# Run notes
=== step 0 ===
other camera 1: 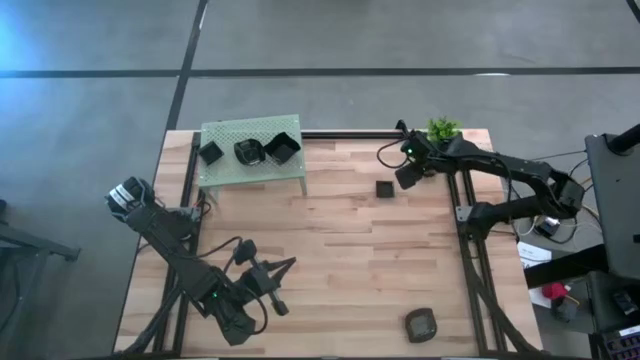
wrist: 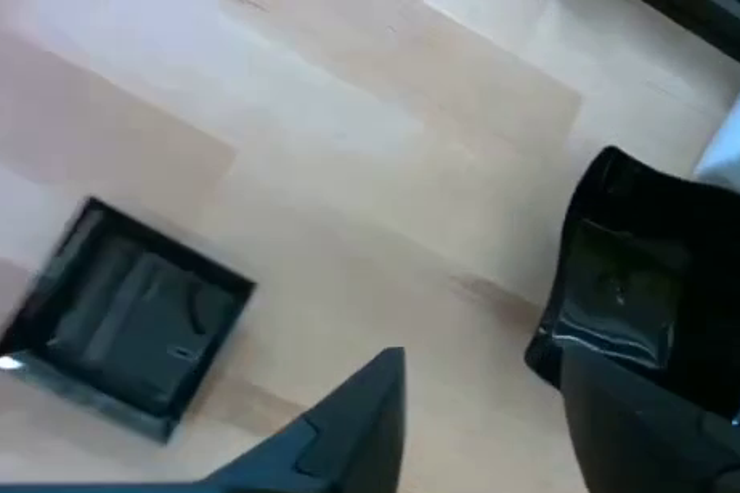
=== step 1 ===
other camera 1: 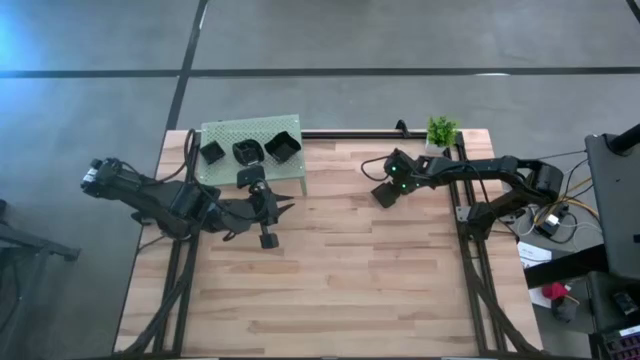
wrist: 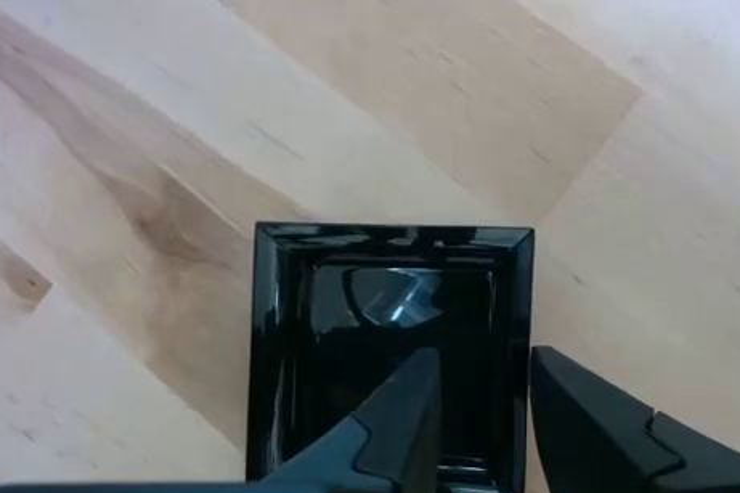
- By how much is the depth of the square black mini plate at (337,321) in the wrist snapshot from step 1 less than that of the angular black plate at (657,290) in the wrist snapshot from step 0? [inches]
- 3.7 in.
